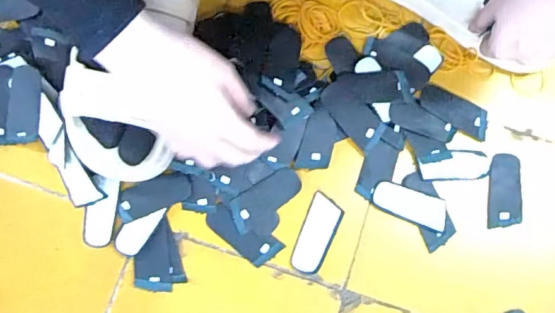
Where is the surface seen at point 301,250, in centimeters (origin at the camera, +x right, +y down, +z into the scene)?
(2.2, 8.8, 44.6)

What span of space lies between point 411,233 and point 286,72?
0.194 m

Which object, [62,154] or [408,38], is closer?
[62,154]

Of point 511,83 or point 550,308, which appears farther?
point 511,83

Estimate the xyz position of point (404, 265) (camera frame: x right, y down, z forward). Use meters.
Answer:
(0.119, 0.103, 0.445)

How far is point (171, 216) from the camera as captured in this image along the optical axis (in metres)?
0.444

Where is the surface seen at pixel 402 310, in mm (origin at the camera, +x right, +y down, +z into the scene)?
(115, 141, 437)

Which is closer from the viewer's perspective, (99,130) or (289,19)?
(99,130)

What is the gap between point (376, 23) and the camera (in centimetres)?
48.7

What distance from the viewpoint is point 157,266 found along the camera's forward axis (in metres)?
0.434

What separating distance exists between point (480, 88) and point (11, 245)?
1.584 ft

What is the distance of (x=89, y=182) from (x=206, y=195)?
0.359ft

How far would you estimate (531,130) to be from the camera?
0.476 metres

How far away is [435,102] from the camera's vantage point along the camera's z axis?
0.473m

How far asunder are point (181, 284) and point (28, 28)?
285mm

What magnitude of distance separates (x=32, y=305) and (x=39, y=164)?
0.425 ft

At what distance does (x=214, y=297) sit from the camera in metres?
0.438

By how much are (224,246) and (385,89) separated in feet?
0.714

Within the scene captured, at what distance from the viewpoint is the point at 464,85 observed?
0.480m

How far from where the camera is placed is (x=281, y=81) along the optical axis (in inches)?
17.45

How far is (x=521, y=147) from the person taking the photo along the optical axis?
47.1cm
